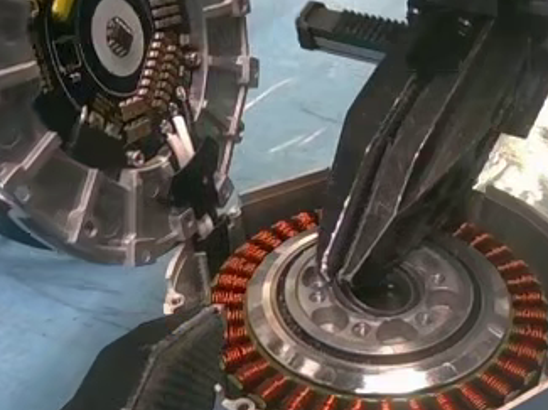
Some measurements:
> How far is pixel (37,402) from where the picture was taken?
6.2 in.
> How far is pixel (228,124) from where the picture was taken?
6.5 in.
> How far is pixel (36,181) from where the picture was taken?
4.5 in.
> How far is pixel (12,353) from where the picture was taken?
6.7 in.
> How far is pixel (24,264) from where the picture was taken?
8.0 in.
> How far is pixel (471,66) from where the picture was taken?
5.6 in.
